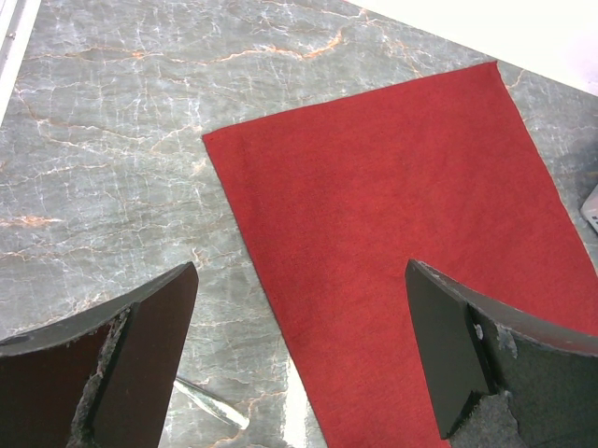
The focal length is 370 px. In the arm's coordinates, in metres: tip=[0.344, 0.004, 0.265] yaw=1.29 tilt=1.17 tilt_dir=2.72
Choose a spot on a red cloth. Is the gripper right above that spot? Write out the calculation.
Red cloth: pixel (424, 170)
Where the gripper would land: (228, 304)
Error right in the image: about 0.254 m
Error up in the image: about 0.181 m
Image right, in the arm's axes = (cos(yaw), sin(yaw)) = (cos(1.29), sin(1.29)) = (0.277, 0.961)
Image up, in the arm's axes = (-sin(yaw), cos(yaw)) = (-0.961, 0.277)
Move = error right * image right + error up * image up = 0.254 * (0.277, 0.961) + 0.181 * (-0.961, 0.277) = (-0.104, 0.294) m
Target = tip + move = (0.344, 0.004) + (-0.104, 0.294) = (0.240, 0.298) m
Length of the move = sqrt((-0.104)^2 + 0.294^2) = 0.312 m
Lined up (within 0.02 m)? 0.312 >= 0.02, so no
